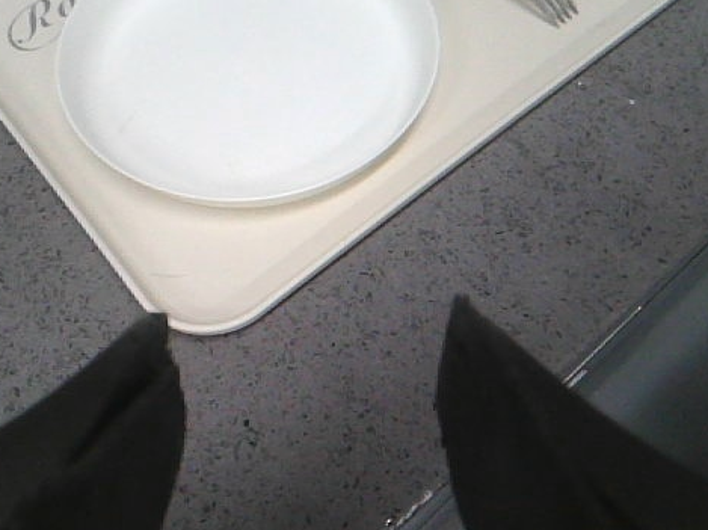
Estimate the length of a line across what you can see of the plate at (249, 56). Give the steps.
Actual size ≈ 18.2 cm
Edges: (58, 60), (437, 60)
Apparent size = 437 - 58 = 379 px
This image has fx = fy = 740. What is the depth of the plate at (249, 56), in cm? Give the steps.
Distance = focal length * actual size / apparent size = 740 * 18.2 / 379 = 35.5 cm
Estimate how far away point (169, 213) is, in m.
0.328
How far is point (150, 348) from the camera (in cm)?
10.2
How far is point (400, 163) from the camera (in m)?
0.338
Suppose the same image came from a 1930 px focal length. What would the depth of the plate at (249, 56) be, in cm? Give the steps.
Distance = focal length * actual size / apparent size = 1930 * 18.2 / 379 = 92.7 cm
